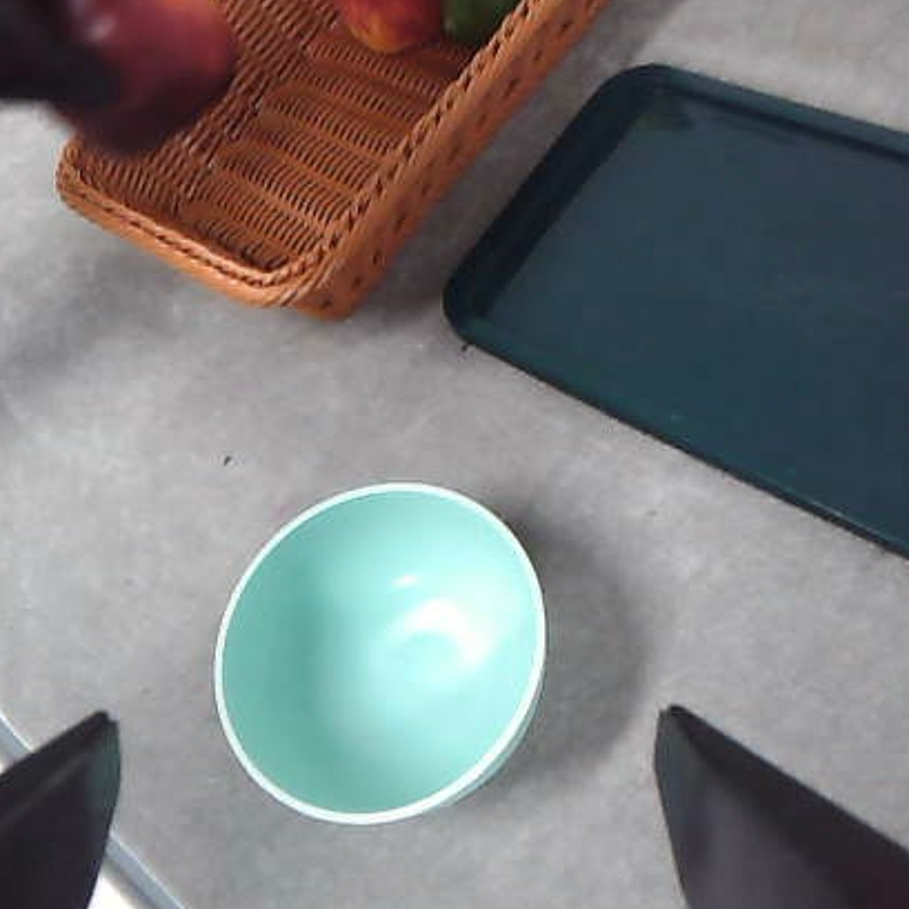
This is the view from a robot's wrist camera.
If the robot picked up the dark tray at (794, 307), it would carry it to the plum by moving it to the left in the frame.
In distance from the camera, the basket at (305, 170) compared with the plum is farther.
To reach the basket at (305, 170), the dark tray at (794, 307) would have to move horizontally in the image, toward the left.
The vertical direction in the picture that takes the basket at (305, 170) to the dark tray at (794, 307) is down.
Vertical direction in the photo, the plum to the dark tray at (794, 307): down.
